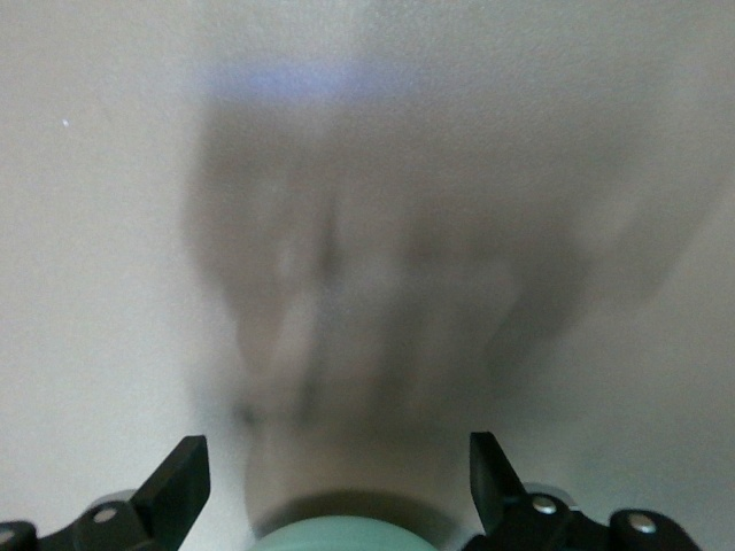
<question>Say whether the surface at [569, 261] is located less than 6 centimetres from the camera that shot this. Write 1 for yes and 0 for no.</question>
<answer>0</answer>
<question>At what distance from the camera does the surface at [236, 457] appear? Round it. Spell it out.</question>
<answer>Nineteen centimetres.</answer>
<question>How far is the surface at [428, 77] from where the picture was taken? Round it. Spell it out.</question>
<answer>Twelve centimetres.</answer>
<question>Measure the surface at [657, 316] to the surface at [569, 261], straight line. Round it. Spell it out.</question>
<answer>Four centimetres.</answer>
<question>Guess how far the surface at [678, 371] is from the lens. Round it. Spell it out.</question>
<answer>Sixteen centimetres.</answer>
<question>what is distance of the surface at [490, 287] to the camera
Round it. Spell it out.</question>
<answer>Fifteen centimetres.</answer>
